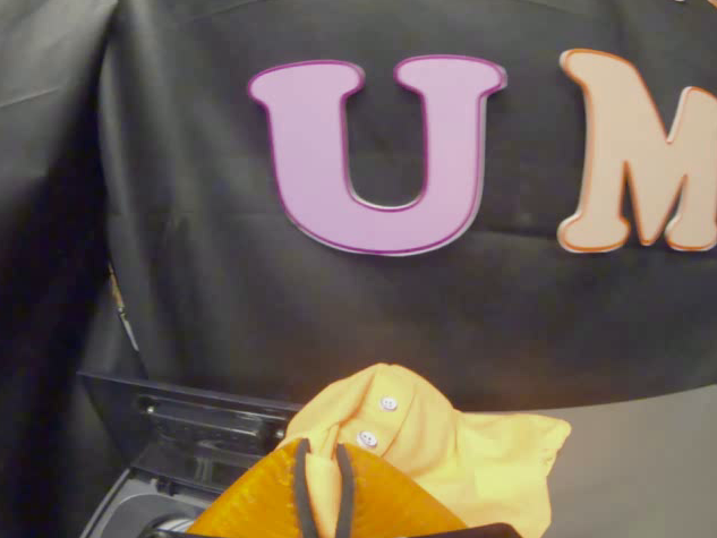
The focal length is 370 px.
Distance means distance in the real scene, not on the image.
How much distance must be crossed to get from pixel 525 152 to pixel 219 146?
382 millimetres

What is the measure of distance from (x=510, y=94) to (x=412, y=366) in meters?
0.446

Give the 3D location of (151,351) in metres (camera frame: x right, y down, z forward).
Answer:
(-0.352, 0.159, 0.548)

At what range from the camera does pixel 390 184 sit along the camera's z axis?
1.451 feet

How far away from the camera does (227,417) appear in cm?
31.8

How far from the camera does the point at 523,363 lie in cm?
50.3

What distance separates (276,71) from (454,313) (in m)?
0.429

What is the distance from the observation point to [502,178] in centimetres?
41.2

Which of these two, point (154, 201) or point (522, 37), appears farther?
point (154, 201)

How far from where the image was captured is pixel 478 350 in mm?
508

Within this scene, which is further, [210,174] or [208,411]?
[210,174]

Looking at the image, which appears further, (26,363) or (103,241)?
(103,241)

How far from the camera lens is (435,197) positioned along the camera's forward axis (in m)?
0.437

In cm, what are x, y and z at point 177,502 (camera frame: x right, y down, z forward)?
(-22.9, 34.5, 34.5)

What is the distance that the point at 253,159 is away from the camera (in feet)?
1.474

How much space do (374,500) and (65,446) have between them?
56.9 cm

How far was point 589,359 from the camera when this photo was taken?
48.1cm

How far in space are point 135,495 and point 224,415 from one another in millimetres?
259

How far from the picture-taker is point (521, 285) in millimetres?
460

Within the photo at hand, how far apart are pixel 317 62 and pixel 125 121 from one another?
0.903ft

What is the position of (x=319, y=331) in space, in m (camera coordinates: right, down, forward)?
(-0.056, 0.105, 0.537)
